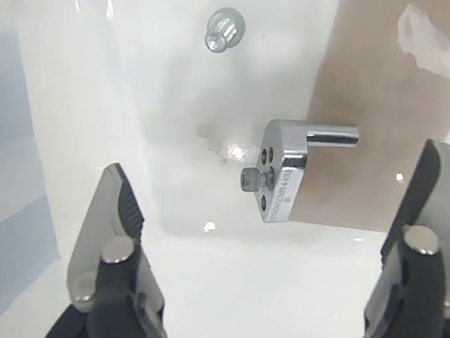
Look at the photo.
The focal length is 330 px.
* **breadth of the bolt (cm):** 1.3
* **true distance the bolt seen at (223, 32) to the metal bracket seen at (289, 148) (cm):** 4.8
